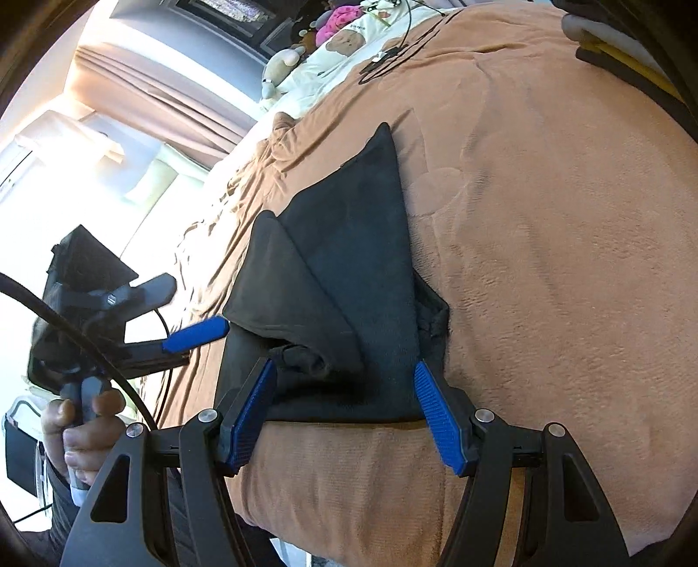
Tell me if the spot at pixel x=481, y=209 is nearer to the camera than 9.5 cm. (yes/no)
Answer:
no
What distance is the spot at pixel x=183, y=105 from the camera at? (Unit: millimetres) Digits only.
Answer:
1143
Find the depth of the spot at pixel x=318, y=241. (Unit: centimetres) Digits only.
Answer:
25.9
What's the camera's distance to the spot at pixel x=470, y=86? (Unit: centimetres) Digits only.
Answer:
23.2
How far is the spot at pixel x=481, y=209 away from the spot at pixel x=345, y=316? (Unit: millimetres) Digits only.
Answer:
115
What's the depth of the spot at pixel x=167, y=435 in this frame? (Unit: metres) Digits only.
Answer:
0.067
